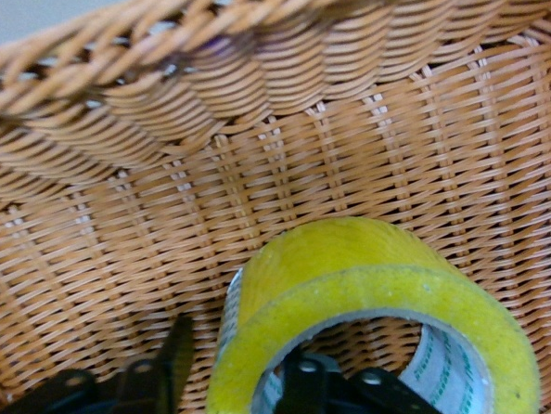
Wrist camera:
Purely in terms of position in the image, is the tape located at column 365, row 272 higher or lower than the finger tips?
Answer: higher
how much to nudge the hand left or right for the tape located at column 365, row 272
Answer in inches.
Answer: right: 1.7
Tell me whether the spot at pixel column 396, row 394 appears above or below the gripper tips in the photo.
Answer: below
